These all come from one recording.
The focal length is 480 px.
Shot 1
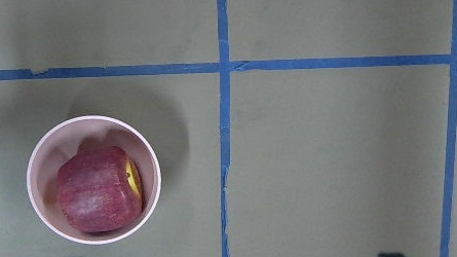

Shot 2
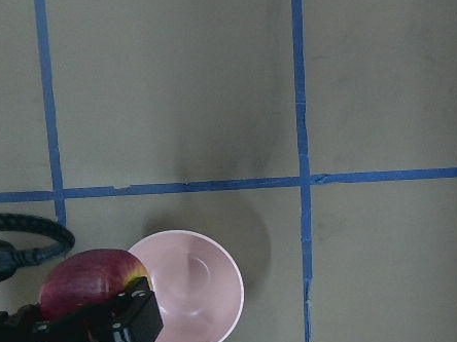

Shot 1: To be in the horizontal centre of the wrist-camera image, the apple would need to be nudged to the right.
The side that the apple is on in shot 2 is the left.
